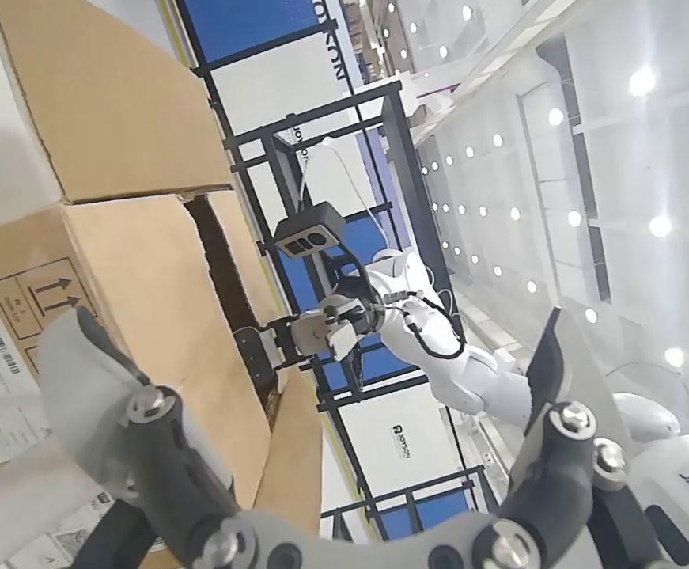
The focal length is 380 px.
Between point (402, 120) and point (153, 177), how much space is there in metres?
0.79

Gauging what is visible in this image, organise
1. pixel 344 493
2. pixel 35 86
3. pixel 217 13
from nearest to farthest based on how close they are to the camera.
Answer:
pixel 35 86 < pixel 217 13 < pixel 344 493

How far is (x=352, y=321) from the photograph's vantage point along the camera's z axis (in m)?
0.36

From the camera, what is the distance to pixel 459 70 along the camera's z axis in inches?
214.11

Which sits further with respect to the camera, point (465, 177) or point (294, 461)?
point (465, 177)

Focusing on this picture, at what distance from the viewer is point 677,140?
160.09 inches

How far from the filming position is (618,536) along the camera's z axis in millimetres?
68

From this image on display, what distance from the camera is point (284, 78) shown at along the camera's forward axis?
9.639 feet

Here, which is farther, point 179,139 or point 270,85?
point 270,85

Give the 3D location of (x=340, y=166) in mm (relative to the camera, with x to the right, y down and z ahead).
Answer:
(-31, -945, 3071)

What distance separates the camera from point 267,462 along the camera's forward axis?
333 mm

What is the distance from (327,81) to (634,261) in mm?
4737

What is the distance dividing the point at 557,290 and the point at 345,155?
467.8 centimetres

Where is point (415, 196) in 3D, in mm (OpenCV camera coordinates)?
(190, -234, 1007)

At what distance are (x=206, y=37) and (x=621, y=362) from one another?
654.1 centimetres

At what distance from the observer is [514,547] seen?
0.177 ft

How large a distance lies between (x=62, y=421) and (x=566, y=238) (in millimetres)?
6616

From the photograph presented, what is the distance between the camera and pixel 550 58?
5.02 metres

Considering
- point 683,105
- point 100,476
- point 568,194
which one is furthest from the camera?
point 568,194

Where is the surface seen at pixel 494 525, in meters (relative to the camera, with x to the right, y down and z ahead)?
(0.024, 0.039, 0.058)

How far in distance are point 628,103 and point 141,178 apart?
5.88 metres

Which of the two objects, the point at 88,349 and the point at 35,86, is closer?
the point at 88,349

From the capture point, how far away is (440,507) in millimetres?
3232
